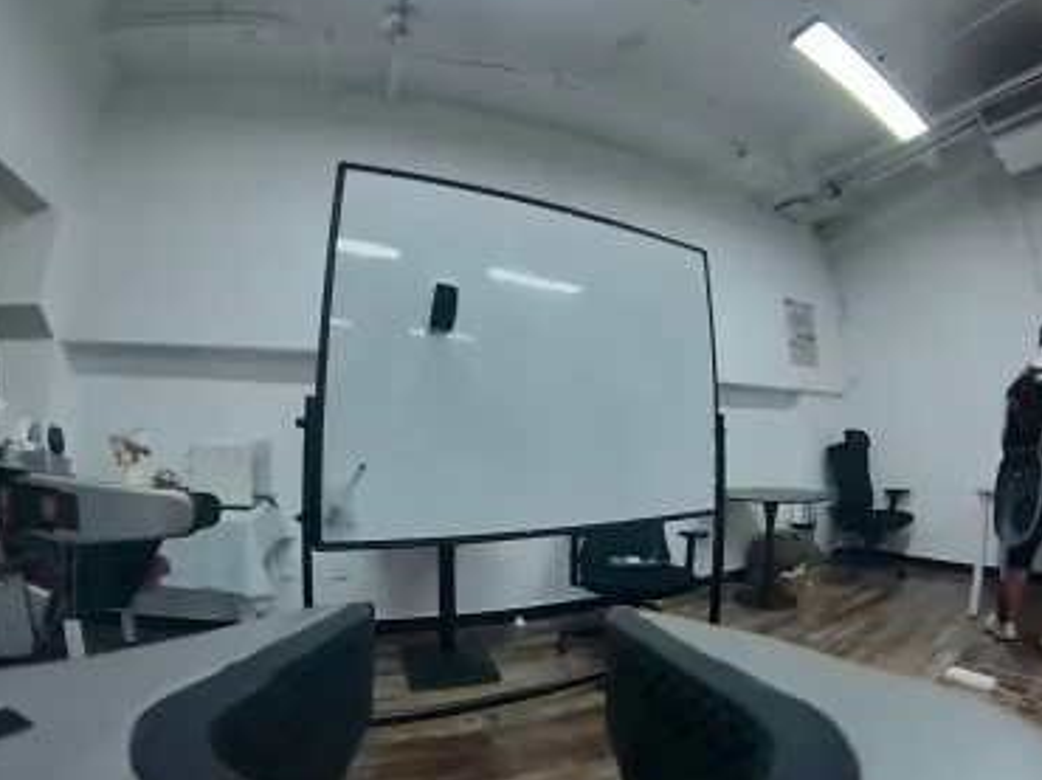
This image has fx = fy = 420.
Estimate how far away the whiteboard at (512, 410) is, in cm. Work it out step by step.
Physical span ≈ 92.6 cm
Opposite edges: (512, 192), (512, 539)
Apparent span = 539 - 192 = 347 px
Distance = focal length * physical span / apparent span = 420 * 92.6 / 347 = 112.1 cm
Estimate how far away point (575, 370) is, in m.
1.131
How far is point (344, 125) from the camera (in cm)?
218.4
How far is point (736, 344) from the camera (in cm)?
288.9
